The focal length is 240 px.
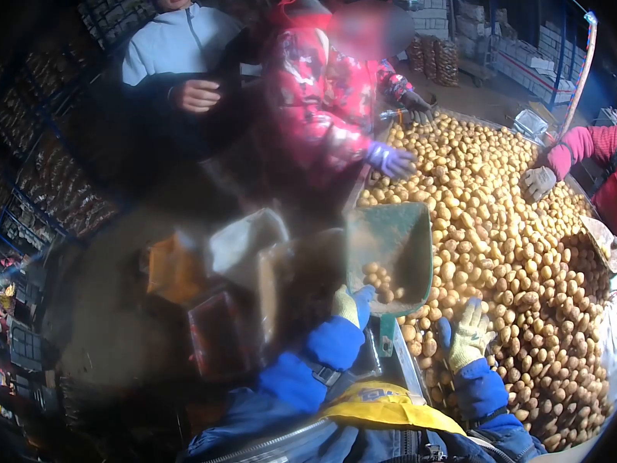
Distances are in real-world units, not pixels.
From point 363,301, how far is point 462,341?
9.34 inches

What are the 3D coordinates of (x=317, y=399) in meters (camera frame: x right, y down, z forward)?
(0.018, 0.290, 0.337)

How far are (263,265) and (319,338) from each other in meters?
0.314

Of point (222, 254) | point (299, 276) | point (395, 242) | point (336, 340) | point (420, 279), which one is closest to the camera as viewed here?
point (336, 340)

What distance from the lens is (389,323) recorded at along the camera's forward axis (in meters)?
0.422

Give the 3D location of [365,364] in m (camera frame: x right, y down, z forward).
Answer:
(0.127, 0.295, 0.456)

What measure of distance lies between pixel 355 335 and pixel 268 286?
0.318 metres

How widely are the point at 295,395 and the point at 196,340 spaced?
555 millimetres

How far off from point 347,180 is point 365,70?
0.471m

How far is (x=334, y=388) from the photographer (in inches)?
14.50

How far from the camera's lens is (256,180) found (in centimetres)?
124.1

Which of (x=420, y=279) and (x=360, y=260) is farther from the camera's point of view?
(x=360, y=260)

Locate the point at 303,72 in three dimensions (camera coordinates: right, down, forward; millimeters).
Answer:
(-9, -405, 508)

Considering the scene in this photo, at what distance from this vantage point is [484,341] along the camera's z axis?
366 millimetres

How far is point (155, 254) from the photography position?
1.009 m

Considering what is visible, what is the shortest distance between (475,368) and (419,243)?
0.293m

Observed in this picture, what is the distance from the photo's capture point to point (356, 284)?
502 millimetres

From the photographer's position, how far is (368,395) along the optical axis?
32.9 cm

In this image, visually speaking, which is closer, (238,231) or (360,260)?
(360,260)

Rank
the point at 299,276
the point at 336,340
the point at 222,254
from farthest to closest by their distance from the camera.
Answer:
the point at 222,254 > the point at 299,276 > the point at 336,340

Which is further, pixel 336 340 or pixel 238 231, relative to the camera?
pixel 238 231

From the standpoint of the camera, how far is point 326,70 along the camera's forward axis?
0.558 m

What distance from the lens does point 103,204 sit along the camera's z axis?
6.758 feet
